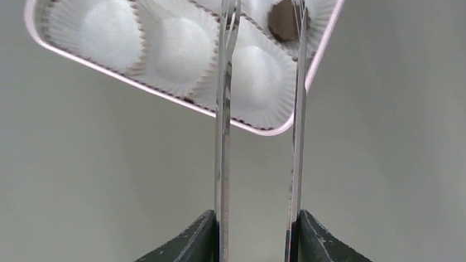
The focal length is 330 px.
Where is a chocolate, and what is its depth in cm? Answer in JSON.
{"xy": [282, 17], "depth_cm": 21.5}
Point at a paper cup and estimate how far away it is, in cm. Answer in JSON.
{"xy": [180, 31], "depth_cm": 24.4}
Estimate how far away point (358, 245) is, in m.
0.265
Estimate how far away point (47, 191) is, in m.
0.277
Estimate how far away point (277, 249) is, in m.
0.270
